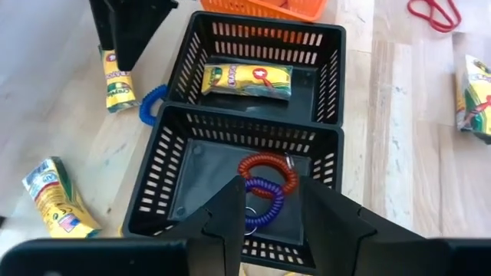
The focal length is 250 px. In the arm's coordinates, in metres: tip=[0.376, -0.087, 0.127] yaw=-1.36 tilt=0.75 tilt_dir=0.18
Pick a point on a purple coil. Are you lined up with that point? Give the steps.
Purple coil: pixel (261, 205)
Going straight down, the gripper lands at: (256, 215)
Offset right in the picture ≈ 0.006 m
Offset up in the picture ≈ 0.009 m
Picture right, in the arm's axes = (cos(yaw), sin(yaw)) = (cos(-1.36), sin(-1.36)) = (0.209, -0.978)
Picture up, in the arm's axes = (-sin(yaw), cos(yaw)) = (0.978, 0.209)
Move = offset right × picture right + offset up × picture up = 0.006 × (0.209, -0.978) + 0.009 × (0.978, 0.209) = (0.010, -0.004) m
Target = tip + move = (0.376, -0.087) + (0.010, -0.004) = (0.386, -0.091) m
Length of the move = √(0.010² + (-0.004)²) = 0.011 m
Lined up (within 0.02 m)? 0.011 < 0.02, so yes
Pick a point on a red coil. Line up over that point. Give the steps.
Red coil: pixel (266, 173)
Going straight down, the gripper lands at: (256, 215)
Offset right in the picture ≈ 0.012 m
Offset up in the picture ≈ 0.039 m
Picture right, in the arm's axes = (cos(yaw), sin(yaw)) = (cos(-1.36), sin(-1.36)) = (0.209, -0.978)
Picture up, in the arm's axes = (-sin(yaw), cos(yaw)) = (0.978, 0.209)
Move = offset right × picture right + offset up × picture up = 0.012 × (0.209, -0.978) + 0.039 × (0.978, 0.209) = (0.041, -0.004) m
Target = tip + move = (0.376, -0.087) + (0.041, -0.004) = (0.417, -0.091) m
Length of the move = √(0.041² + (-0.004)²) = 0.041 m
Lined up before moving (within 0.02 m)? 0.041 ≥ 0.02, so no
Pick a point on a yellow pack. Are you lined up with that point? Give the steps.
Yellow pack: pixel (247, 80)
Going straight down, the gripper lands at: (256, 215)
Offset right in the picture ≈ -0.008 m
Offset up in the picture ≈ 0.132 m
Picture right, in the arm's axes = (cos(yaw), sin(yaw)) = (cos(-1.36), sin(-1.36)) = (0.209, -0.978)
Picture up, in the arm's axes = (-sin(yaw), cos(yaw)) = (0.978, 0.209)
Move = offset right × picture right + offset up × picture up = -0.008 × (0.209, -0.978) + 0.132 × (0.978, 0.209) = (0.127, 0.035) m
Target = tip + move = (0.376, -0.087) + (0.127, 0.035) = (0.503, -0.052) m
Length of the move = √(0.127² + 0.035²) = 0.132 m
Lined up (within 0.02 m)? 0.132 ≥ 0.02, so no
